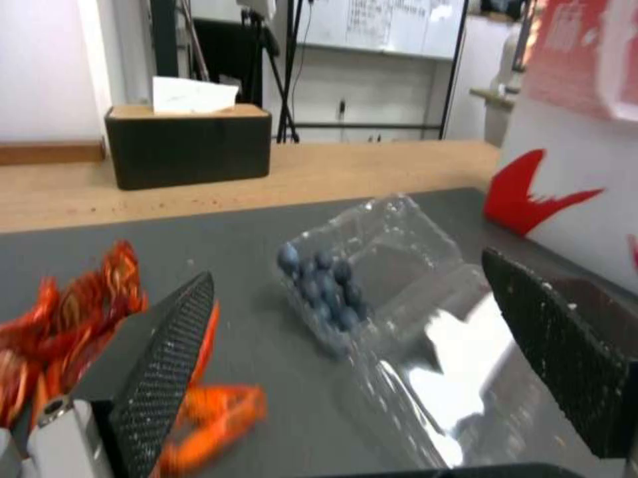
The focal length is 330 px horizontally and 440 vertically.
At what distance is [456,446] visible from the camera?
0.227 meters

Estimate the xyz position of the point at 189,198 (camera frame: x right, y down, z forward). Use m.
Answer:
(-0.194, -0.052, 0.483)

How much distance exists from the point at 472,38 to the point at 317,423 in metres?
3.302

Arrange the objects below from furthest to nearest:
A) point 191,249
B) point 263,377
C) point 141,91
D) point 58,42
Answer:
1. point 141,91
2. point 58,42
3. point 191,249
4. point 263,377

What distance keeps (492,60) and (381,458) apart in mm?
3408

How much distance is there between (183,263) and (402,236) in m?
0.284

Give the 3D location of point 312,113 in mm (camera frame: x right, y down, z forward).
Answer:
(-53, -891, 2937)

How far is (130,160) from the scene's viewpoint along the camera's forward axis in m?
0.457

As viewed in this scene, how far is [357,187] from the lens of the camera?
1.861 ft

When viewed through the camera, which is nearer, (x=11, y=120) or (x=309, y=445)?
(x=309, y=445)

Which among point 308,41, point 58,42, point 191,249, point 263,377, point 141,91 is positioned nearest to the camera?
point 263,377

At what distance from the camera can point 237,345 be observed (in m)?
0.281

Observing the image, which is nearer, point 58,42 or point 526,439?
point 526,439

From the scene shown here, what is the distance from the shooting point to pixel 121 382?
71 mm

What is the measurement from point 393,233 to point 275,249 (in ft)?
0.551

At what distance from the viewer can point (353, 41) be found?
2.504 m

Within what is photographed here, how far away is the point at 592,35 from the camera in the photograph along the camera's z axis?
36.7 cm

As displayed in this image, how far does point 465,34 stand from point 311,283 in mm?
3204

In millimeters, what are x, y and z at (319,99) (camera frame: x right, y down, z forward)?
(8, -980, 2915)

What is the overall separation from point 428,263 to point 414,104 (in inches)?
128.07

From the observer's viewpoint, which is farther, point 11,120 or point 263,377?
point 11,120

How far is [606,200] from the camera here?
38.0cm

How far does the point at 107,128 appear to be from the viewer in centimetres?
44.9
